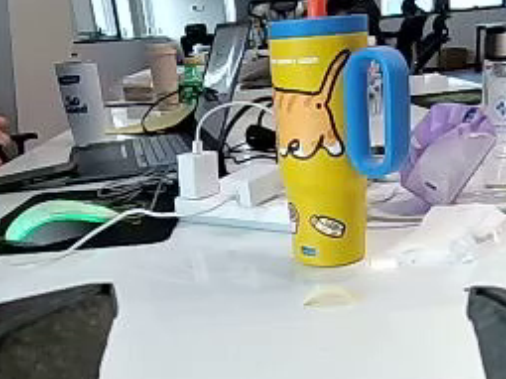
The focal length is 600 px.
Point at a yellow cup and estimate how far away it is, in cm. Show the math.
Pixel: (308, 50)
Endpoints: (334, 19), (355, 260)
Size in the image = sqrt((355 - 334)^2 + (260 - 19)^2) = 242 px
Real size ≈ 20.4 cm
Depth = focal length * real size / size in the image = 600 * 20.4 / 242 = 50.6 cm
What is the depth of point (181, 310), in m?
0.470
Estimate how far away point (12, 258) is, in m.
0.622
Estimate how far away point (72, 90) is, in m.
1.277
